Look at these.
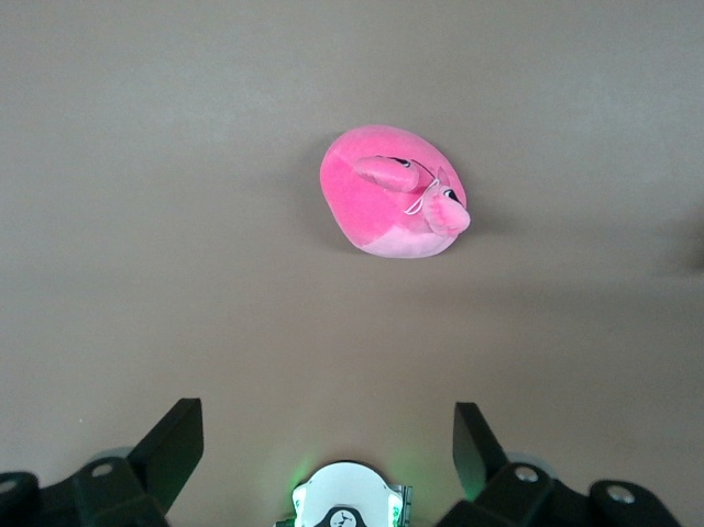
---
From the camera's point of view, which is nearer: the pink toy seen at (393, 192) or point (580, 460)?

the pink toy seen at (393, 192)

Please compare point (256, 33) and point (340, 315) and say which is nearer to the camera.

point (256, 33)

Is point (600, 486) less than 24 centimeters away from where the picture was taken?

yes

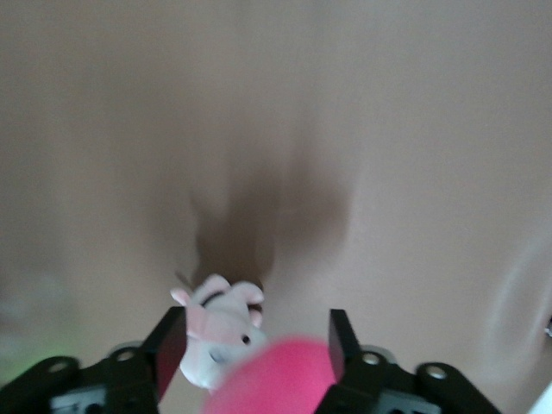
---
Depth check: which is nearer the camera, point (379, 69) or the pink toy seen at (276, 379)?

the pink toy seen at (276, 379)

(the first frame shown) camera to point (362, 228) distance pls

approx. 46.7 centimeters

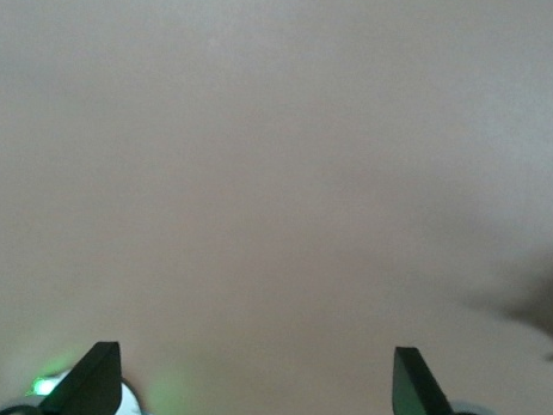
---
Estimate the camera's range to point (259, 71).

approx. 54.9 centimeters

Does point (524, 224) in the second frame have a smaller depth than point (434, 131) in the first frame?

yes

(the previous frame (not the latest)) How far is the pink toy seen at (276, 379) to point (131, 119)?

approx. 35.5 centimeters

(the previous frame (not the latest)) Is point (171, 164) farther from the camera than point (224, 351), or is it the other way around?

point (171, 164)

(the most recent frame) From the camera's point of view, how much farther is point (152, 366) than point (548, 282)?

approx. 11.0 centimeters

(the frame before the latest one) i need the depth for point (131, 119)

approx. 42.6 centimeters

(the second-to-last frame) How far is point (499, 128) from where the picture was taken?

approx. 36.6 centimeters

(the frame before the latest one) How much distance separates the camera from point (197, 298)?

approx. 39.7 centimeters

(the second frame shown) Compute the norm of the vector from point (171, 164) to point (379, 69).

approx. 28.0 centimeters

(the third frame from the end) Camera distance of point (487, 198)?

approx. 55.5 centimeters

